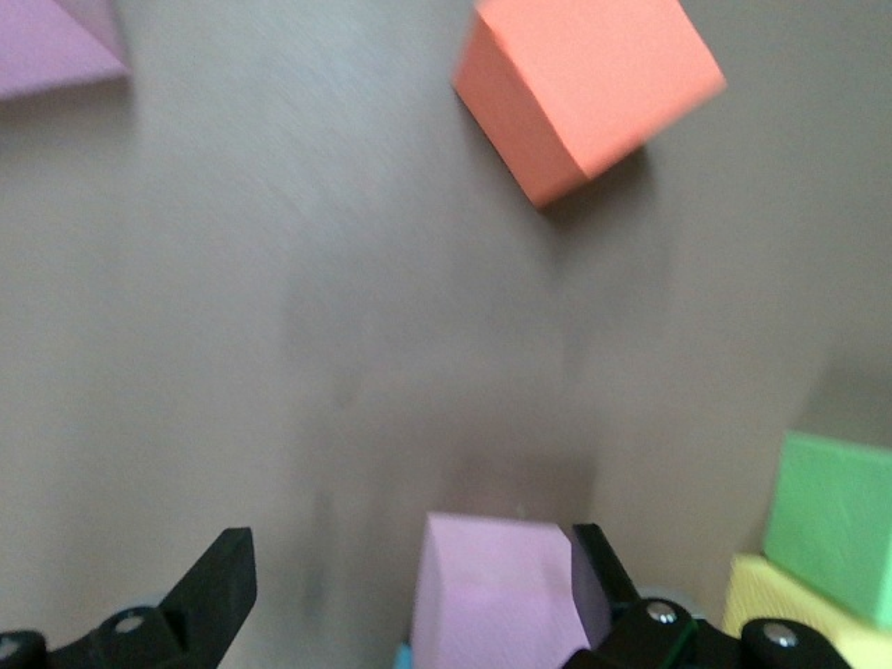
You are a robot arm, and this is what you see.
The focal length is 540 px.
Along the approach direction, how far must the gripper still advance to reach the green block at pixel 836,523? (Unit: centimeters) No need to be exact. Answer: Estimated 5 cm.
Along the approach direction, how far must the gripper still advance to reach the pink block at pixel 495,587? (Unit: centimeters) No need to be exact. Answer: Estimated 1 cm.
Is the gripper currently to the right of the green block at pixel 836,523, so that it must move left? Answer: No.
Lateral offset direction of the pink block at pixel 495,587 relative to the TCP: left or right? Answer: For the pink block at pixel 495,587, it's right.
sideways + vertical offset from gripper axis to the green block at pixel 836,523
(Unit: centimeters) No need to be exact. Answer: Go 17 cm to the right and 2 cm down.
